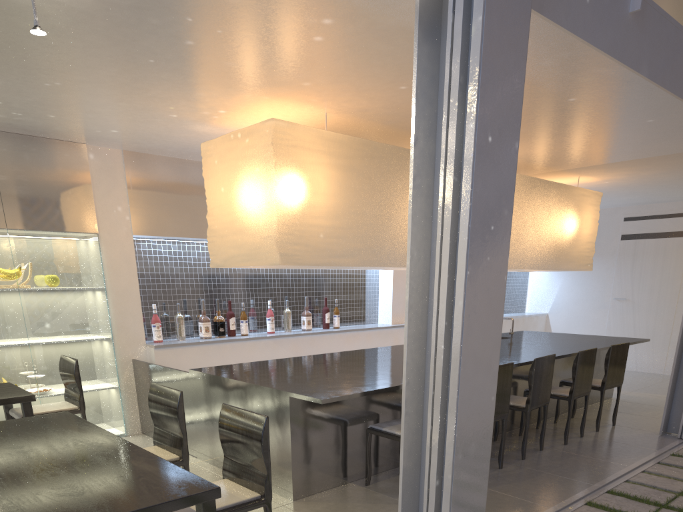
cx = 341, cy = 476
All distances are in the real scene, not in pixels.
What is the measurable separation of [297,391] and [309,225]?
0.59 m

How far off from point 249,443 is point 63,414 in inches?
29.7

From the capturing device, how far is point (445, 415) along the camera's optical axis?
4.04ft

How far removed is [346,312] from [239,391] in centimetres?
183

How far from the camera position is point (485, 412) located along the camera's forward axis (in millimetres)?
1260

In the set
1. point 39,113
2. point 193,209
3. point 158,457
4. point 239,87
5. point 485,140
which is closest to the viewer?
point 485,140

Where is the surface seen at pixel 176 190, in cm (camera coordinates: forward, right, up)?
(251, -76, 131)

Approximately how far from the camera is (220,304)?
294 cm

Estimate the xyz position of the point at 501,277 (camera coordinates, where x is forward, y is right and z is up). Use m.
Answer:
(1.17, 0.34, 0.43)

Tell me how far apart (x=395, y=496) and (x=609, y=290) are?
11.7 ft

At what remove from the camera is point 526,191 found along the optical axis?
262 centimetres

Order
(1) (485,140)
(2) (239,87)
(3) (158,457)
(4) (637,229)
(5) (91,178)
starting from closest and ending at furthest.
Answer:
1. (1) (485,140)
2. (3) (158,457)
3. (2) (239,87)
4. (5) (91,178)
5. (4) (637,229)

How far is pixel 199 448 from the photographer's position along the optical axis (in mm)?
2265

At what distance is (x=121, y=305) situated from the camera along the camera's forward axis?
8.13ft

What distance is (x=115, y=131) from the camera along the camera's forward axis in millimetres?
2035

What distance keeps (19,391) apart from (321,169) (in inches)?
53.1

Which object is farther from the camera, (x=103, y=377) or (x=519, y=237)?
(x=519, y=237)

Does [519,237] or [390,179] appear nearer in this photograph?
[390,179]

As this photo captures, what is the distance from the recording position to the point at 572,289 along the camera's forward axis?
464 centimetres

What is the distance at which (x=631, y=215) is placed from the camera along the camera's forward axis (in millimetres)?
4187

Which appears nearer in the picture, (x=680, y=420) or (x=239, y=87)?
(x=239, y=87)

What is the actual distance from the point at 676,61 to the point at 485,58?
1.08 metres

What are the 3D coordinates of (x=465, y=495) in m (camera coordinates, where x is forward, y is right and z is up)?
(1.29, 0.29, -0.04)
